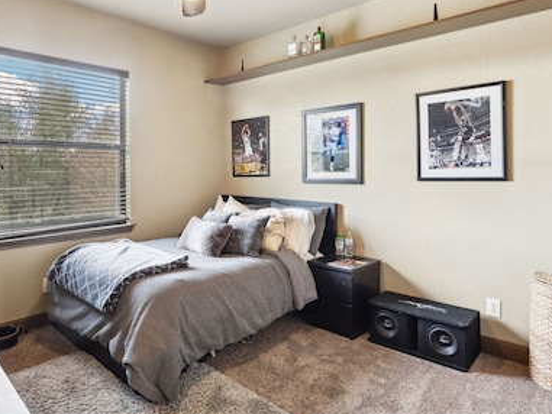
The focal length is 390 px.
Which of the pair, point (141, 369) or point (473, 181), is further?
point (473, 181)

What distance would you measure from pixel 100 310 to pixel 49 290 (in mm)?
931

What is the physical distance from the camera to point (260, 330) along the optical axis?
116 inches

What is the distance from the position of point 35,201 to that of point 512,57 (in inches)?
143

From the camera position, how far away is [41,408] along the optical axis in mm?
2006

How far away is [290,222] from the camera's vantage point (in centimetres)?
341

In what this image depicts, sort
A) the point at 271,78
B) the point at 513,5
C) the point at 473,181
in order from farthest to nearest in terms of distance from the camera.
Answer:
1. the point at 271,78
2. the point at 473,181
3. the point at 513,5

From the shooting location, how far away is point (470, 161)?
292 centimetres

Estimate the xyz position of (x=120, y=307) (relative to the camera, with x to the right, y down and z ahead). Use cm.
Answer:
(-94, 60, 225)

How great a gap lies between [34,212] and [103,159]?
2.44ft

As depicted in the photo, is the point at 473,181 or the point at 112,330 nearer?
the point at 112,330

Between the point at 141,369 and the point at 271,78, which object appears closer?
the point at 141,369

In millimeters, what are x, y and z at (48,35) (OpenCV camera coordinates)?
(-1865, -1403, 2829)

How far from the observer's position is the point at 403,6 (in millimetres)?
3082

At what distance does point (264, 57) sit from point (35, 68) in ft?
7.24

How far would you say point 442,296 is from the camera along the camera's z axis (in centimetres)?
313

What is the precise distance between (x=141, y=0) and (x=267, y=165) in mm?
1968

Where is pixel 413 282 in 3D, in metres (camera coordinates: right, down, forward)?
(1.04, 0.58, 3.27)

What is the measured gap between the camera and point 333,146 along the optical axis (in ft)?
11.7

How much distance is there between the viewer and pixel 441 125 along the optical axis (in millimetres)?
3000

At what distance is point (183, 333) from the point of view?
2.23m

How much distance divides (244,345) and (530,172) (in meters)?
2.25

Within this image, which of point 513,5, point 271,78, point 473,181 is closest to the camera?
point 513,5
